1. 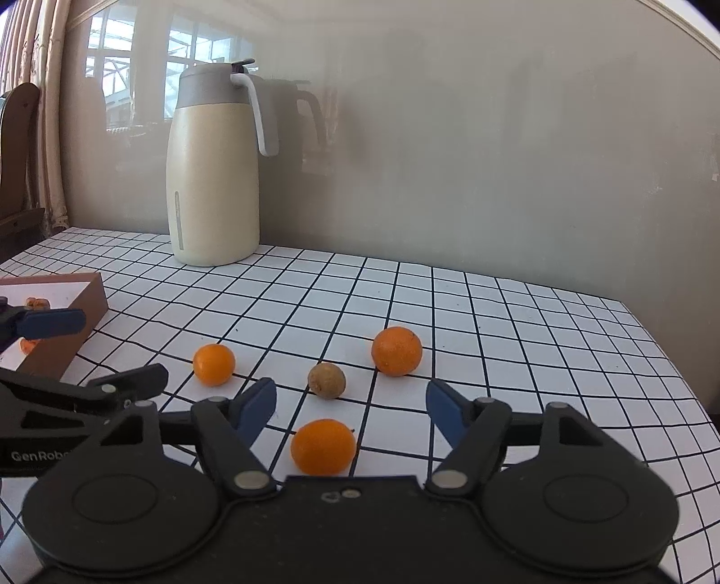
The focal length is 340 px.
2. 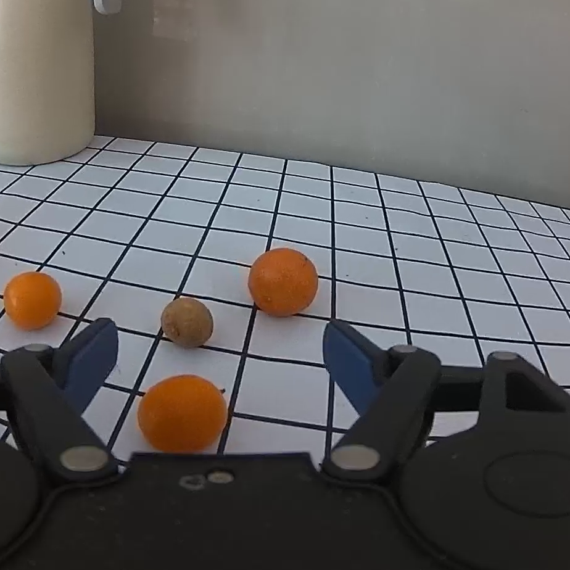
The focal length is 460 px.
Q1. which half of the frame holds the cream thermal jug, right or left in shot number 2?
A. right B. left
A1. B

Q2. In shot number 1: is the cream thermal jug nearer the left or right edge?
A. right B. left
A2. B

